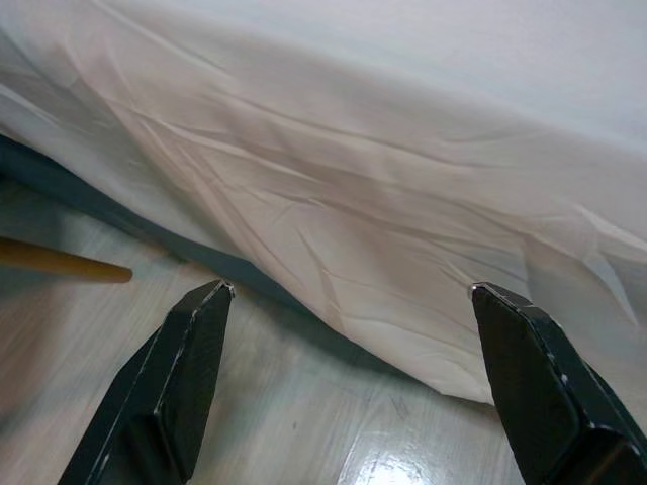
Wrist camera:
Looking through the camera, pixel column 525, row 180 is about 0.147m away.
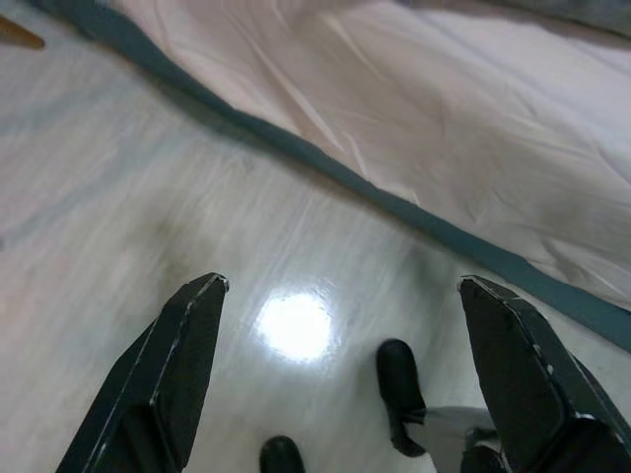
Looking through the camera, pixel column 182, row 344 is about 0.079m away.
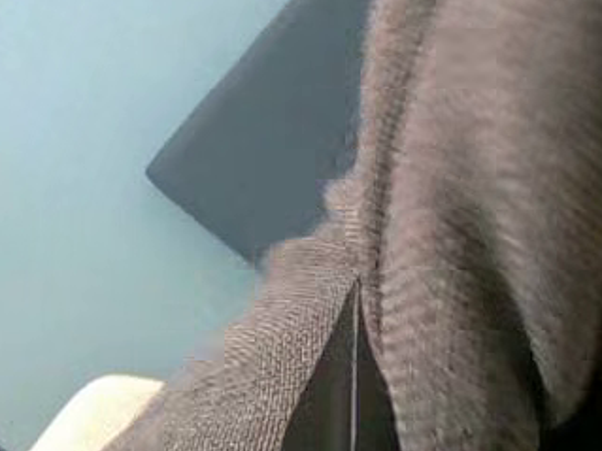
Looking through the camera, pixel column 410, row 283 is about 0.064m away.
